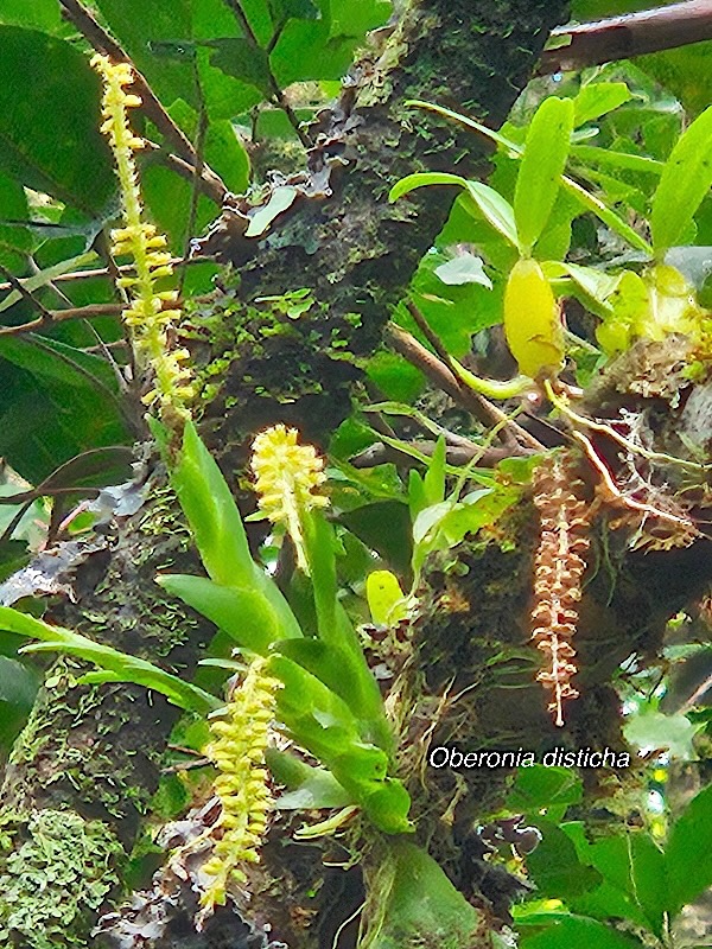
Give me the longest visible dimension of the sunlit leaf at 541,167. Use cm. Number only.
3.7
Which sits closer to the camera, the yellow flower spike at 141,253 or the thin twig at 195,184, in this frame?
yellow flower spike
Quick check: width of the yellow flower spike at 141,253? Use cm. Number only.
1.0
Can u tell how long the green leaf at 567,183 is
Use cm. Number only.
6.8
